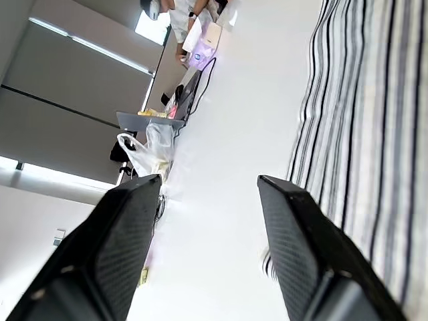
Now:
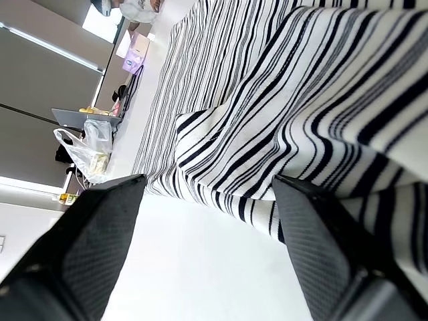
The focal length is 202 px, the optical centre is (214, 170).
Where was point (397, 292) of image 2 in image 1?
on the gripper
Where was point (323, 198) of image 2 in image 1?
on the gripper
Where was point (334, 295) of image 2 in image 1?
on the gripper
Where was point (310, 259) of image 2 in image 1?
on the gripper
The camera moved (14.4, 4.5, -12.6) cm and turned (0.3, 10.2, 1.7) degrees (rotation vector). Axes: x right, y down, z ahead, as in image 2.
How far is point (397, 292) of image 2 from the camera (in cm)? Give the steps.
Same point in image 1: it moves with the camera, so can't triangulate
Depth by eye ~ 4.2 cm
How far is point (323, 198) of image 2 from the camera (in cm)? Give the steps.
Same point in image 1: it moves with the camera, so can't triangulate
Depth by eye ~ 6.8 cm
